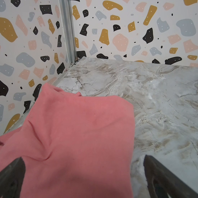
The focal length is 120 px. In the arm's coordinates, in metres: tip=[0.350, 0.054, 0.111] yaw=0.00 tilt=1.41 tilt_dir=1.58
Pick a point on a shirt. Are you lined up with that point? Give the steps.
Shirt: at (72, 132)
Spot straight below the gripper: (88, 195)
Offset right in the image ≈ -0.022 m
Offset up in the image ≈ 0.080 m
Image right, in the arm's axes = (cos(yaw), sin(yaw)) = (cos(0.00), sin(0.00)) = (1.000, 0.000)
Image up, in the arm's axes = (-sin(yaw), cos(yaw)) = (0.000, 1.000)
Move = offset right × image right + offset up × image up = -0.022 × (1.000, 0.000) + 0.080 × (0.000, 1.000) = (-0.022, 0.080) m
Goal = tip + move = (0.350, 0.054) + (-0.022, 0.080) = (0.328, 0.134) m
Distance to move = √((-0.022)² + 0.080²) = 0.083 m
Lined up (within 0.02 m)? 0.083 ≥ 0.02, so no
